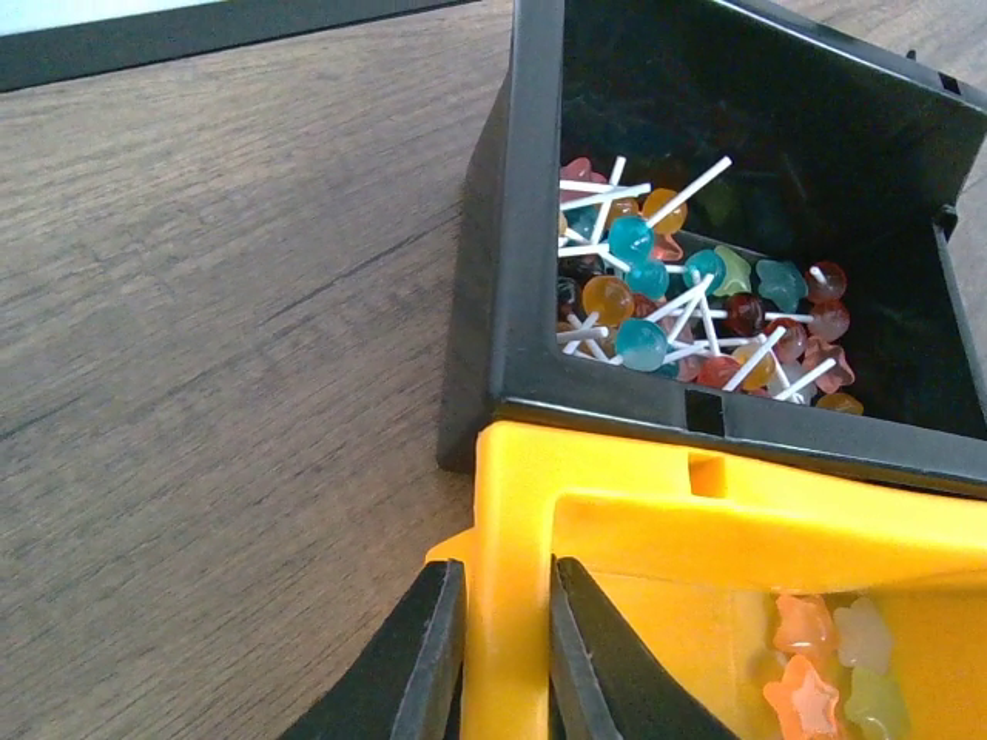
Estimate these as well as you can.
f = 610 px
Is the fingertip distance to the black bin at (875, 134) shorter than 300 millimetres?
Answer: yes
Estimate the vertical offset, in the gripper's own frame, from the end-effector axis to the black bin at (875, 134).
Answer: 62 millimetres up
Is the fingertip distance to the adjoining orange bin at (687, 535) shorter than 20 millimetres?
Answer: no
